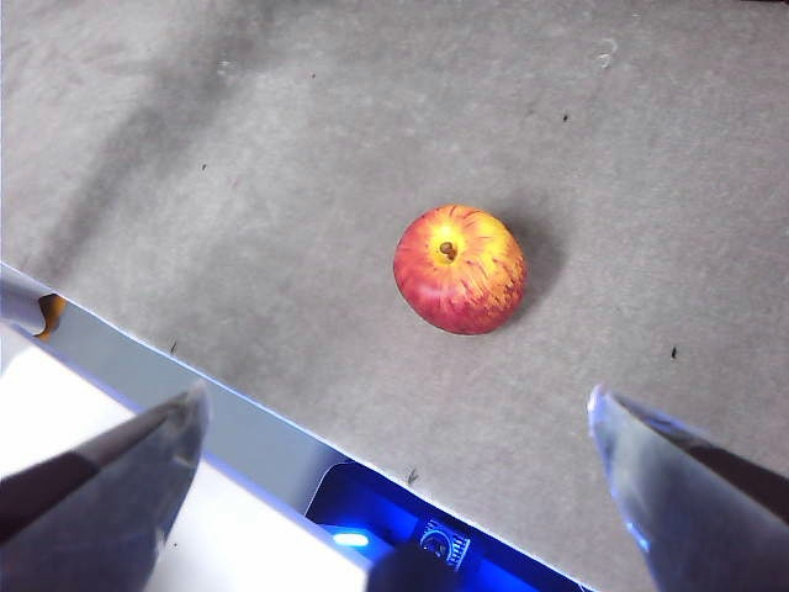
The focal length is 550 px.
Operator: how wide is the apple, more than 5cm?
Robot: yes
